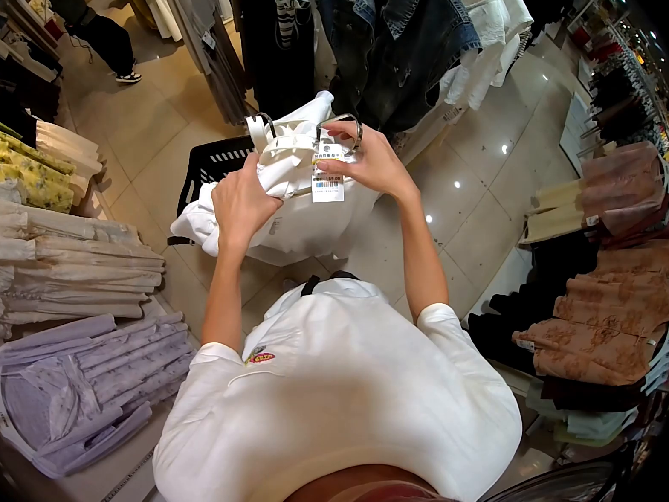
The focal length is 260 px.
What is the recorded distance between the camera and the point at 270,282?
4.560 ft

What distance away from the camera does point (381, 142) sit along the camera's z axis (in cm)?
32.4

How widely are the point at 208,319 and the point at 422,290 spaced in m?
0.32

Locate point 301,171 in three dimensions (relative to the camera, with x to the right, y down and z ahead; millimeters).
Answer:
(-48, -118, 375)

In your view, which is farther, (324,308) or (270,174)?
(324,308)

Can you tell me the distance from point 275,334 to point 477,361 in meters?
0.30

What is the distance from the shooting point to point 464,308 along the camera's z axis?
1567 mm

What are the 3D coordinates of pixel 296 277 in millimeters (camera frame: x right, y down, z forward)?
(-201, 144, 1397)

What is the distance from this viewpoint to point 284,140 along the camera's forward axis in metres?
0.31

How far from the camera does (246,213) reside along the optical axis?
12.59 inches

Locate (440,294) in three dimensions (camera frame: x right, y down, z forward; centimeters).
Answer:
(16.6, 6.9, 38.3)

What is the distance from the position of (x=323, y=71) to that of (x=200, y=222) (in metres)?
0.70

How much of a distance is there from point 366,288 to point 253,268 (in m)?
0.86

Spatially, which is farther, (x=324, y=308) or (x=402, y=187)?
(x=324, y=308)

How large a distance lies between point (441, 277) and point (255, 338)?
12.52 inches

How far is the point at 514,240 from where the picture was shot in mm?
1503

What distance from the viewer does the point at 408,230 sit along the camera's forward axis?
0.36 metres

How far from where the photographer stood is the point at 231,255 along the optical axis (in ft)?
1.05

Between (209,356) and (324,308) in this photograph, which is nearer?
(209,356)

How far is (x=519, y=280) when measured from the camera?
1.50 meters

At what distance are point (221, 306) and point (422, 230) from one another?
303 millimetres
